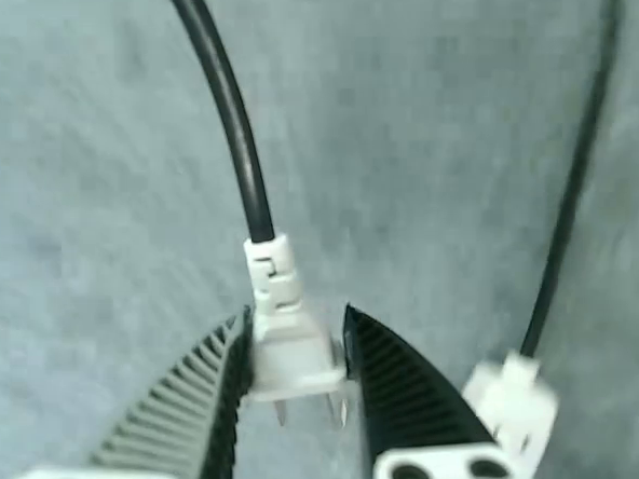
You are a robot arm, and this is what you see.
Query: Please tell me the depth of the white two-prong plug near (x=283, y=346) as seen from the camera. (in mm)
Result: 117 millimeters, roughly.
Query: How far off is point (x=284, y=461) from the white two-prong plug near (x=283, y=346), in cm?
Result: Around 10.5 centimeters.
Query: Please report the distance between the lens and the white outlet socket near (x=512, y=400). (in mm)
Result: Depth: 175 millimeters.
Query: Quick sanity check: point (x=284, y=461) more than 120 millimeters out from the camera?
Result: Yep.
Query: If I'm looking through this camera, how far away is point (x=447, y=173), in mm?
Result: Estimated at 176 millimeters.
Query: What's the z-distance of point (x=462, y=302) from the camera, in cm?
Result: The depth is 18.6 centimeters.
